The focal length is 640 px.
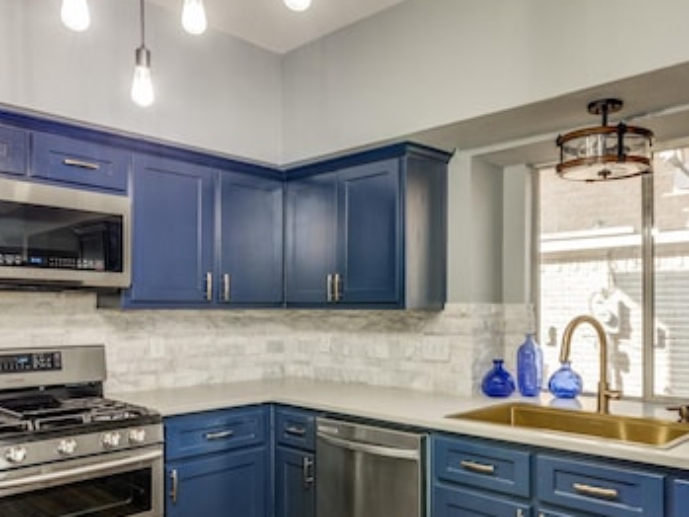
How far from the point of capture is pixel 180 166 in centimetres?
331

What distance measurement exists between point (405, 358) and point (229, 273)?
1.05 meters

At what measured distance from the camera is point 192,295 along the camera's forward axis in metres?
3.27

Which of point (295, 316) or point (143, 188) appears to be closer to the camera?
point (143, 188)

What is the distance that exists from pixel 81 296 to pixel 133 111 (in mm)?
924

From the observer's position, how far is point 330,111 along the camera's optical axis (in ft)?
11.4

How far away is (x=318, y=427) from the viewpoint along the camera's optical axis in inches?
114

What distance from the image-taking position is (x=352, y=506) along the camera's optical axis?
272 centimetres

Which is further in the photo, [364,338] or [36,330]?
[364,338]

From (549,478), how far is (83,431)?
5.68 feet

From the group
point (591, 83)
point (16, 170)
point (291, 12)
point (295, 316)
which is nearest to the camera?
point (591, 83)

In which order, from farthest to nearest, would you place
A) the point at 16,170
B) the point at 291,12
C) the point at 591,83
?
the point at 291,12 > the point at 16,170 > the point at 591,83

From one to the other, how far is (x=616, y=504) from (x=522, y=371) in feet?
3.79

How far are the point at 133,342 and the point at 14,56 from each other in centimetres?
141

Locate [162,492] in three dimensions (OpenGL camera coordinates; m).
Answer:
(-0.76, -0.99, -2.68)

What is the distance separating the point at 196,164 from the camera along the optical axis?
3377 mm

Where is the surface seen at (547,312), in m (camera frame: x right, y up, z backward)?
(1.08, -0.29, -3.27)

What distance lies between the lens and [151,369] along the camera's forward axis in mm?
3416

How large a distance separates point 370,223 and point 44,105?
152 cm

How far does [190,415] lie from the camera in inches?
113

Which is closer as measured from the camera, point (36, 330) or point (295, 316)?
point (36, 330)

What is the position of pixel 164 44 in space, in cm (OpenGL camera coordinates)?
(-88, 105, -331)

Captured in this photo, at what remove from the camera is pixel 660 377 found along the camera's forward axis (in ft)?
9.24
